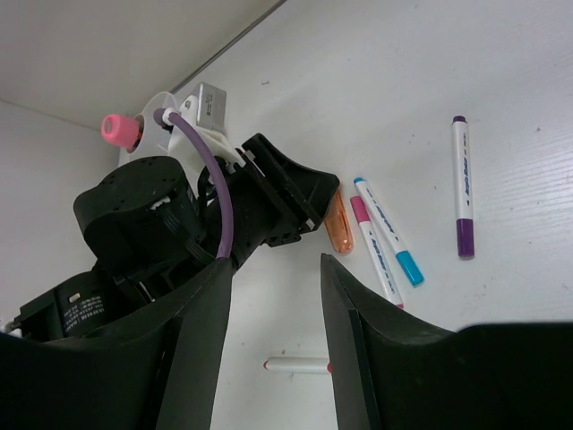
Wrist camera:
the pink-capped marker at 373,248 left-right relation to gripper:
Right
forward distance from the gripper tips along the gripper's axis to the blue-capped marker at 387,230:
0.125 m
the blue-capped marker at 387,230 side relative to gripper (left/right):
Right
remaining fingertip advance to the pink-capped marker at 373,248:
0.116 m
